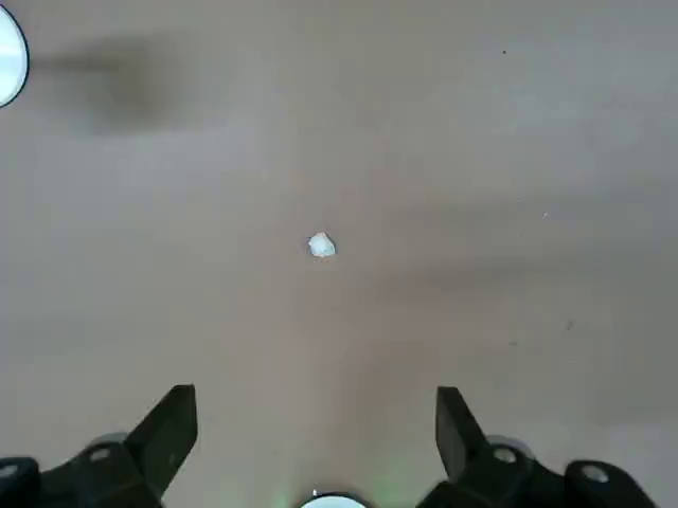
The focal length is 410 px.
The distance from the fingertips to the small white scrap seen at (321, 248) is 42 cm.
